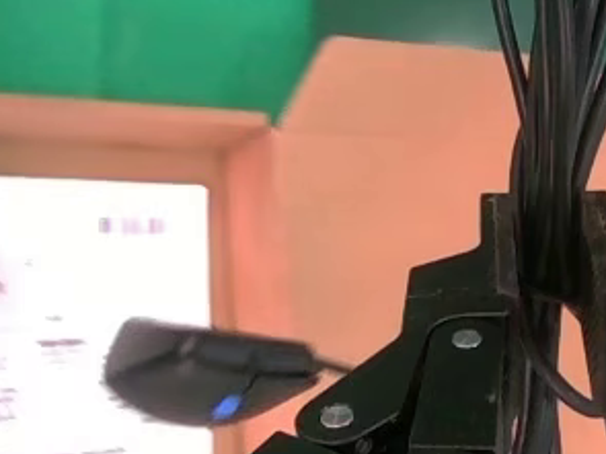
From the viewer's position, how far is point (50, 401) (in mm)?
430

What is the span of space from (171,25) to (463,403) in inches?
16.25

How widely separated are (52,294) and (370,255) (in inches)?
5.77

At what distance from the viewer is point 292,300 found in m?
0.430

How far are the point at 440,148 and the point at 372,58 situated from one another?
0.060 metres

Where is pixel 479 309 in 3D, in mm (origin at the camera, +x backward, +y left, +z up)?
(-118, -24, -11)

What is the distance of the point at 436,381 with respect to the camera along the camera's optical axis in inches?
4.09

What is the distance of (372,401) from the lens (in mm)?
105

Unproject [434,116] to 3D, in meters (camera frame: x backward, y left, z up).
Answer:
(-0.478, -0.071, 0.060)

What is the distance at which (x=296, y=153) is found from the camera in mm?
441

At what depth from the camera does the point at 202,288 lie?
0.469 metres

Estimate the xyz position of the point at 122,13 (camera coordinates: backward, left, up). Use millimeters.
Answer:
(-473, 87, 107)

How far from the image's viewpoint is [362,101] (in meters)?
0.460

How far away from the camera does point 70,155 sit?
0.451 meters

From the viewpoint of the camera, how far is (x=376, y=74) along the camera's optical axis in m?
0.465

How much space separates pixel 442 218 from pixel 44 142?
19.5cm
